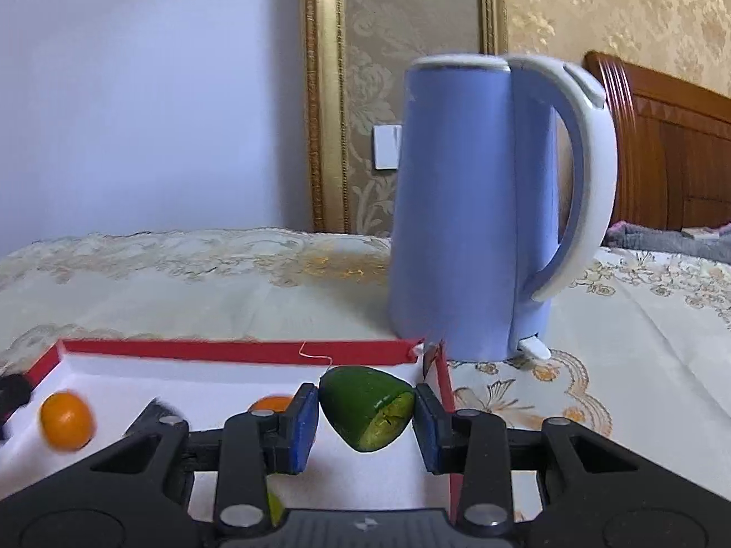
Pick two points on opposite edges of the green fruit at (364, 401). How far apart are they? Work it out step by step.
True size ≈ 2.7 cm
Opposite edges: (350, 445), (375, 369)
Size in the image = √((375 − 350)² + (445 − 369)²) = 80 px
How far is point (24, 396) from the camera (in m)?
0.162
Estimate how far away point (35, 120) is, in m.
0.759
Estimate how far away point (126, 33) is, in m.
0.713
